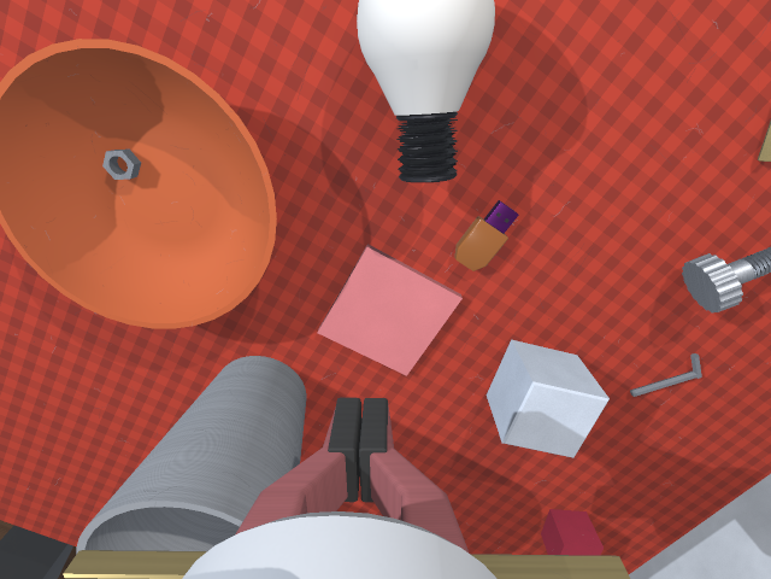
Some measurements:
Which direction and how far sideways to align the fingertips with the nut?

Left 4.8 in.

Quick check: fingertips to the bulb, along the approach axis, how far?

2.0 in.

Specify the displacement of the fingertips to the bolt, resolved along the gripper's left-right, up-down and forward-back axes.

Right 6.6 in, up 1.0 in, forward 2.8 in.

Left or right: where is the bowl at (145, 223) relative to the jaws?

Left.

